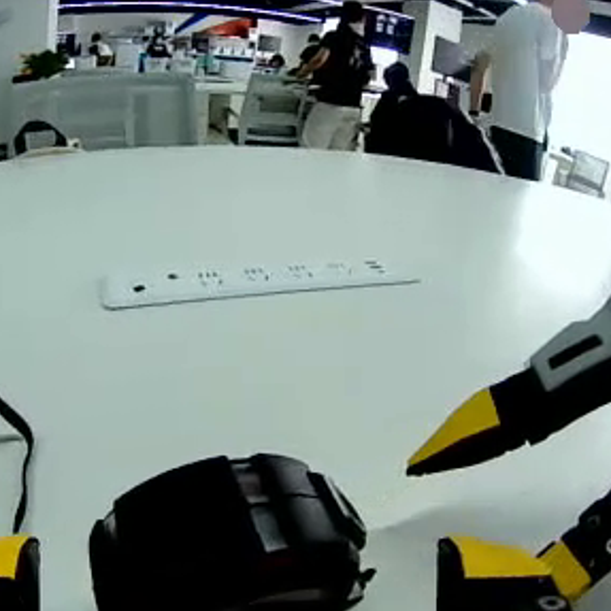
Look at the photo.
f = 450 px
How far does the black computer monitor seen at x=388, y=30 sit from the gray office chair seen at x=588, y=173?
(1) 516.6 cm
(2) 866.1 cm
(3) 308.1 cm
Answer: (3) 308.1 cm
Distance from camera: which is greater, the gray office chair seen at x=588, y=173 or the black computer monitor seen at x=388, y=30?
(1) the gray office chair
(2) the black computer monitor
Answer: (1) the gray office chair
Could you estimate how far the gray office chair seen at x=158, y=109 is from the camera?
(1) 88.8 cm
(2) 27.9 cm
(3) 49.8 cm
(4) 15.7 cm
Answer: (1) 88.8 cm
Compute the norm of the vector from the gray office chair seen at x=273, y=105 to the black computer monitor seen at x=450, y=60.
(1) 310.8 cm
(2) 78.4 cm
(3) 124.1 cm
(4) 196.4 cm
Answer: (4) 196.4 cm
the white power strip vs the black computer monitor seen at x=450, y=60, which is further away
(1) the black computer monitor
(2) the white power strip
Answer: (1) the black computer monitor
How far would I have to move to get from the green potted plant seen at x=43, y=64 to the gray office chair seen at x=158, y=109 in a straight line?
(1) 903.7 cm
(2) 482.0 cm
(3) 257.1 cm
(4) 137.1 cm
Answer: (3) 257.1 cm
